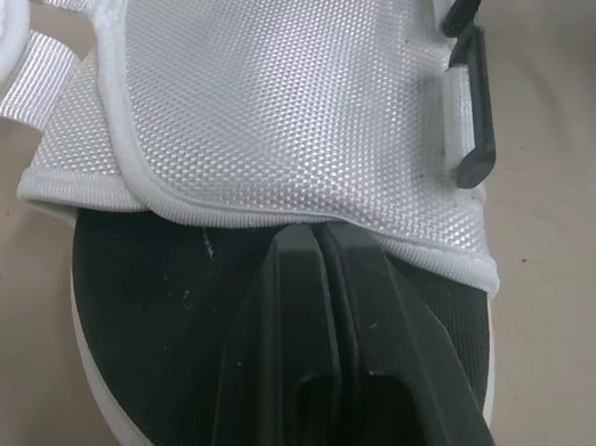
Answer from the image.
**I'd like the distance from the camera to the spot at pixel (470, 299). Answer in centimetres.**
9.6 centimetres.

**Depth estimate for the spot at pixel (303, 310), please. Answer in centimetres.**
6.2 centimetres.

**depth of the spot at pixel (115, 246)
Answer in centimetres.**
10.0 centimetres.

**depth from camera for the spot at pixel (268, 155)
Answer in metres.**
0.093 metres.

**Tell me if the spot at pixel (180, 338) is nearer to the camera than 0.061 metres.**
No.

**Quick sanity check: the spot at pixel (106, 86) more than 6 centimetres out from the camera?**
Yes.

